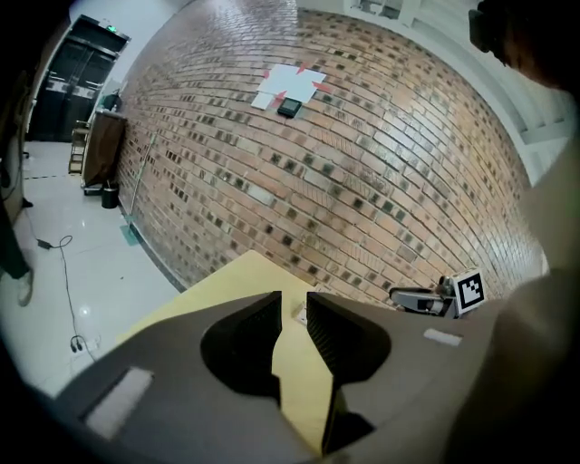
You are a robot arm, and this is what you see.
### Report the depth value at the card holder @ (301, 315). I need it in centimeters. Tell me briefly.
The card holder @ (301, 315) sits 40.1 cm from the camera.

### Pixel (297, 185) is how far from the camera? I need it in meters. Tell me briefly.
The depth of pixel (297, 185) is 0.570 m.

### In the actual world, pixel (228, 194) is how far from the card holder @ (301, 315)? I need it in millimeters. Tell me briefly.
The card holder @ (301, 315) lies at a distance from pixel (228, 194) of about 623 mm.

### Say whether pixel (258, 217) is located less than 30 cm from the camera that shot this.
No

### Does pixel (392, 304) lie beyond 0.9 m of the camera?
No

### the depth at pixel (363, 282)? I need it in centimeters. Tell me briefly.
The estimated depth of pixel (363, 282) from the camera is 58.7 cm.

